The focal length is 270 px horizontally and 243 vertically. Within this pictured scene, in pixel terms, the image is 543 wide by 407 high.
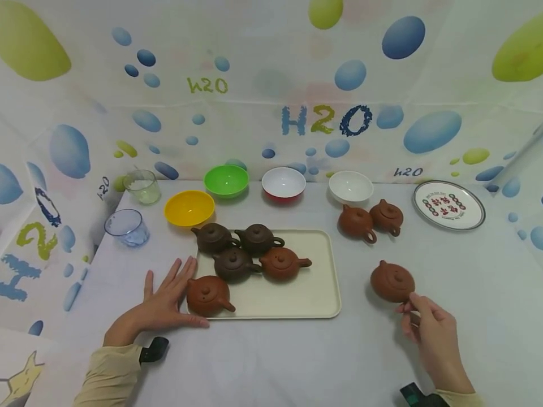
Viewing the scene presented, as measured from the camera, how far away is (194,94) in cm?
54.5

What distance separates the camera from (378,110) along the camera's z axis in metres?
0.57

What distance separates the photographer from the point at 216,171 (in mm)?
690

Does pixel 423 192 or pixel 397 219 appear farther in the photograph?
pixel 423 192

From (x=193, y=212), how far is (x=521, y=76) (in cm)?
72.3

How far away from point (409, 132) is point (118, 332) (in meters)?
0.71

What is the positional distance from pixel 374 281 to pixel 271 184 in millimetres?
334

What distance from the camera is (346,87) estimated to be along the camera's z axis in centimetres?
53.0

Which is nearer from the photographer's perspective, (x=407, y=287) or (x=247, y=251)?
(x=407, y=287)

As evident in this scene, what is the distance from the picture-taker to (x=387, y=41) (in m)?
0.46

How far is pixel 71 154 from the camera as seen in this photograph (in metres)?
0.58

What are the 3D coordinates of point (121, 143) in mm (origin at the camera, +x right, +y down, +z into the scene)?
(-360, -159, 659)

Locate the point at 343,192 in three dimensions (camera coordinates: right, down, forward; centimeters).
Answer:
(18.5, -3.0, 69.0)

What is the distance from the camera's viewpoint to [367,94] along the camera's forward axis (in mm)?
542

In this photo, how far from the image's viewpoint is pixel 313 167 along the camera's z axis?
0.72 metres

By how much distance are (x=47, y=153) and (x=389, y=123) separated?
2.286 ft

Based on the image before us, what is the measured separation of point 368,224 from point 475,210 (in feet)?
1.07

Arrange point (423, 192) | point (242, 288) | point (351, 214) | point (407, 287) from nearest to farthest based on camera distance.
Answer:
point (407, 287), point (242, 288), point (351, 214), point (423, 192)

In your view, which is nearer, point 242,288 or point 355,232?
point 242,288

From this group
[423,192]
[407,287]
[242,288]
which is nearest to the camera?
[407,287]

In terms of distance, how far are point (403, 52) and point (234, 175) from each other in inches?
17.92

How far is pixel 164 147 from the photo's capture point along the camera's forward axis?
0.65 meters

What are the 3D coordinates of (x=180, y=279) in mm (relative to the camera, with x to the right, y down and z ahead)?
(-182, 168, 546)
